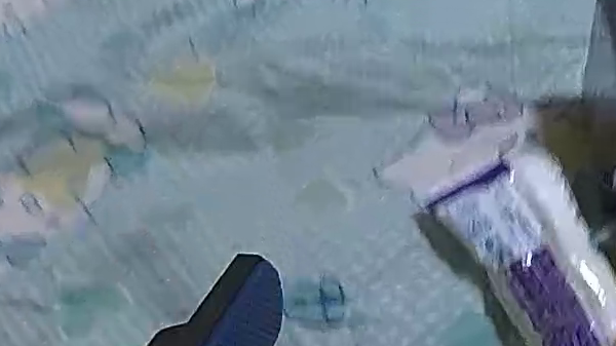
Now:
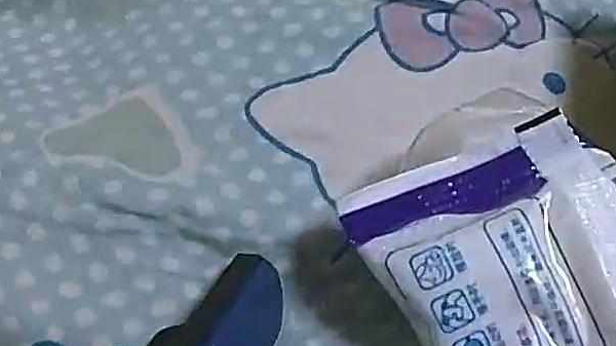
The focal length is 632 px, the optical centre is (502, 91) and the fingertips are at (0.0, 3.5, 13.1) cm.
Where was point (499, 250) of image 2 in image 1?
[495, 199]
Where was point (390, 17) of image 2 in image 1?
[437, 120]
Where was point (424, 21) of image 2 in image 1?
[454, 119]
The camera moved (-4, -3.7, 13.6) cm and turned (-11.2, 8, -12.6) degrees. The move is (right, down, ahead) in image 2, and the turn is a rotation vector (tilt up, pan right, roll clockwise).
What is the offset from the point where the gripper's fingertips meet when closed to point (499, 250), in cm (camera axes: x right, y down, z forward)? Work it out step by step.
In image 1: (495, 199)
Lens distortion: small
Without the rotation = (495, 199) rotated by (11.2, -8, 12.6) degrees = (397, 62)
Parallax in y = 62 - 250 = -188 px
Pixels from centre = 62 - 91 = -29 px
Depth = (focal length * move down - pixels from centre * move ahead) / parallax = (632 * (-3.7) - (-29) * 13.6) / (-188) = (-2338.4 - (-394.4)) / (-188) = -1944 / (-188) = 10.3 cm
Right of the camera = (x - centre x) * depth / focal length = (499 - 502) * 10.3 / 632 = 0.0 cm
Down from the camera = (y - centre y) * depth / focal length = (250 - 91) * 10.3 / 632 = 2.6 cm
From the fingertips = (right, down, depth) - fingertips = (0.0, 2.6, 10.3) - (0.0, 3.5, 13.1) = (0.0, -0.9, -2.8) cm
If I closed now, would that point be between the fingertips? maybe
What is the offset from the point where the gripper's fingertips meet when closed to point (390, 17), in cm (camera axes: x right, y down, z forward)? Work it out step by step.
In image 1: (437, 120)
Lens distortion: small
Without the rotation = (437, 120) rotated by (11.2, -8, 12.6) degrees = (354, -30)
Parallax in y = -30 - 17 = -47 px
Pixels from centre = -30 - 91 = -121 px
Depth = (focal length * move down - pixels from centre * move ahead) / parallax = (632 * (-3.7) - (-121) * 13.6) / (-47) = (-2338.4 - (-1645.6)) / (-47) = -692.8 / (-47) = 14.7 cm
Right of the camera = (x - centre x) * depth / focal length = (390 - 502) * 14.7 / 632 = -2.6 cm
Down from the camera = (y - centre y) * depth / focal length = (17 - 91) * 14.7 / 632 = -1.7 cm
From the fingertips = (right, down, depth) - fingertips = (-2.6, -1.7, 14.7) - (0.0, 3.5, 13.1) = (-2.6, -5.2, 1.6) cm
If I closed now, would that point be between the fingertips? no
